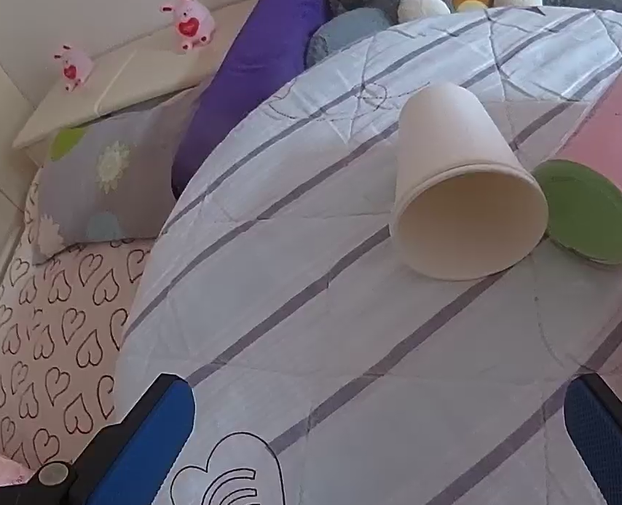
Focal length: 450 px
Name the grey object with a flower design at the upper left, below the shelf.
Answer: It is a pillow.
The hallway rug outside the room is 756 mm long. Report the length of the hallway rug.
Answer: The hallway rug is 756 mm long.
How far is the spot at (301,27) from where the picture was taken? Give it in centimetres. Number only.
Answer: 79.7
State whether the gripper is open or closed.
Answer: Open.
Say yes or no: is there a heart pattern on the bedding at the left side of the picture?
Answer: Yes.
